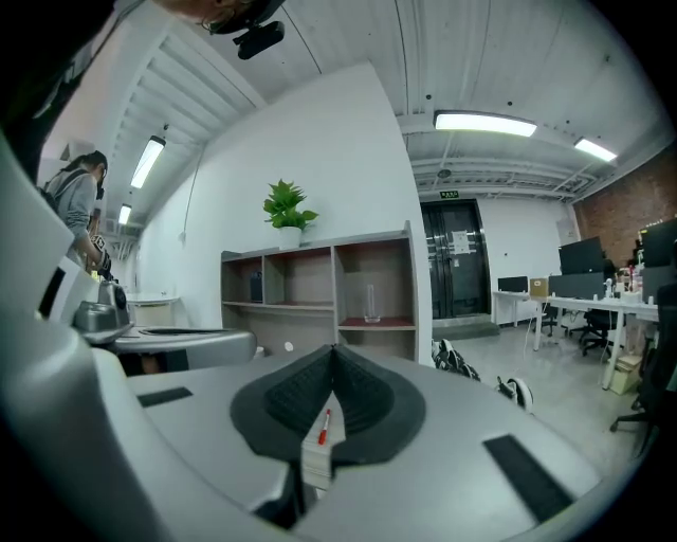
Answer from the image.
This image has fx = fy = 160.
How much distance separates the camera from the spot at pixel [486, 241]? 243.4 cm, roughly.
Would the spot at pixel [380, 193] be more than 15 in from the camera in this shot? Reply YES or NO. YES.
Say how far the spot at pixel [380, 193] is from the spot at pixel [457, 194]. About 249.8 cm apart.
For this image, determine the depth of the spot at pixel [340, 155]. I'd estimate 67.9 cm.
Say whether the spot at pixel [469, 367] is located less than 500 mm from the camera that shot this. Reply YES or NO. NO.
